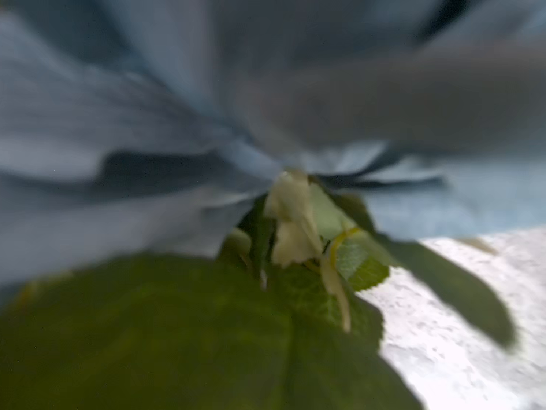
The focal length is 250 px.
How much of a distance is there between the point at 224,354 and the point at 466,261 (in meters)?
0.116

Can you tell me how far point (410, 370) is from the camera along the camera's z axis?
10.5cm

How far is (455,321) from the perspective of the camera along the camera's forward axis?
0.341 ft

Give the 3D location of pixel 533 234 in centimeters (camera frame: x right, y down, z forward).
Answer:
(11.6, 1.2, 10.2)

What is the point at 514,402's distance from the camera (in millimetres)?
98

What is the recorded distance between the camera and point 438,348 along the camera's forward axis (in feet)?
0.342

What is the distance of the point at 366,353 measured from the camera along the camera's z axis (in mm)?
52

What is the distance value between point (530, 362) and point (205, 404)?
144 millimetres

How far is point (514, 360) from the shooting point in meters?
0.099

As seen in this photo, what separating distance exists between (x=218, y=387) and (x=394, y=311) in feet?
0.327

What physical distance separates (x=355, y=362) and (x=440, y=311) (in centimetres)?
8.5

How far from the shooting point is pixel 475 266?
4.12 inches

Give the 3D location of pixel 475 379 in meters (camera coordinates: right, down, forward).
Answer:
(0.090, 0.072, 0.101)

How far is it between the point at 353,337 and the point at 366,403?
0.055 ft

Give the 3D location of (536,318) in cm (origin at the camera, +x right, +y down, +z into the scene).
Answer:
(11.6, 4.6, 9.9)

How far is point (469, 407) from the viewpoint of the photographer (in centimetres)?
10.1

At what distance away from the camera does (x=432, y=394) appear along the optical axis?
10.3 cm
